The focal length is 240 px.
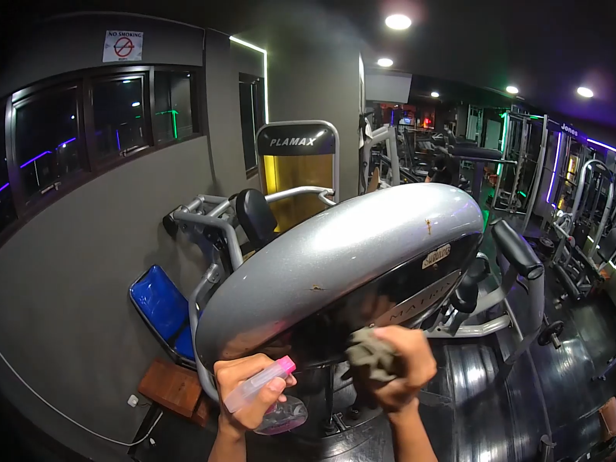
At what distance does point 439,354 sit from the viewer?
1343 millimetres

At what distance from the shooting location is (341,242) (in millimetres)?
207

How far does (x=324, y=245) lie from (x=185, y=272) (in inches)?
64.16

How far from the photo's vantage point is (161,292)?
4.285 feet

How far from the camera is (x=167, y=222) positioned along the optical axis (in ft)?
4.616

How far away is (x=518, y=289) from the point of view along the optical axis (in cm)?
116.5

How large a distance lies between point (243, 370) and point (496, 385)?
1.942 metres

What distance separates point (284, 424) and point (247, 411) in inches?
4.53

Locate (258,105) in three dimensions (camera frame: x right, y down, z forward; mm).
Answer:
(-646, -1569, 2629)

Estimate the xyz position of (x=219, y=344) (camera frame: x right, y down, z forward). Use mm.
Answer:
(-110, 136, 249)

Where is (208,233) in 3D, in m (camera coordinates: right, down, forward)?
(-0.576, 0.013, 1.276)

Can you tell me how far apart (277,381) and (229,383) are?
55 millimetres

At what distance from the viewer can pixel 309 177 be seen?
5.566 ft

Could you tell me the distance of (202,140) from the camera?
63.72 inches

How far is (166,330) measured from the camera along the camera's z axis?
1291mm

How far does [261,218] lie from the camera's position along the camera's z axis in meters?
1.235

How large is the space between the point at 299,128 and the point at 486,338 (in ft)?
7.218
